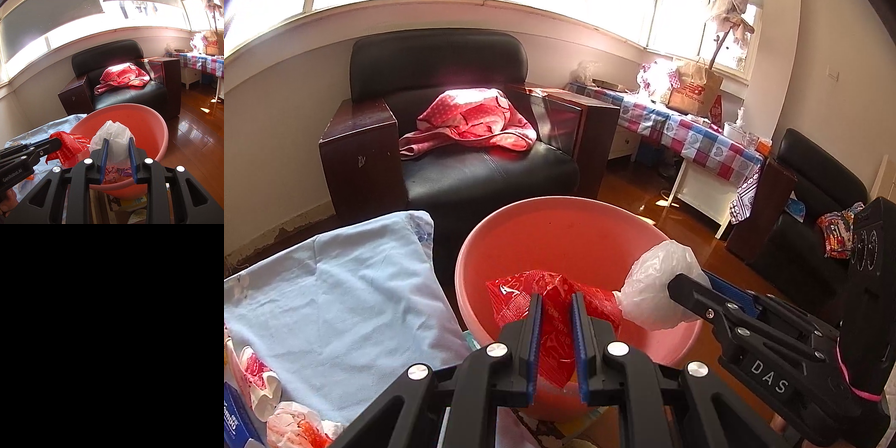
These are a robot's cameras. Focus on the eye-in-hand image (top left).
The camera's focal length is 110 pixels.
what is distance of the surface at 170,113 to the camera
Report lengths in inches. approximately 32.6 inches
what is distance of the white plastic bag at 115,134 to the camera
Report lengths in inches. approximately 4.6 inches
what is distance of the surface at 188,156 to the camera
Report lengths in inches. approximately 20.7 inches
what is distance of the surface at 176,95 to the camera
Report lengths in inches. approximately 29.7 inches
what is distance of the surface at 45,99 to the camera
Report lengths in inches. approximately 48.7 inches
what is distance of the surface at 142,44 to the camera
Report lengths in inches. approximately 48.0 inches
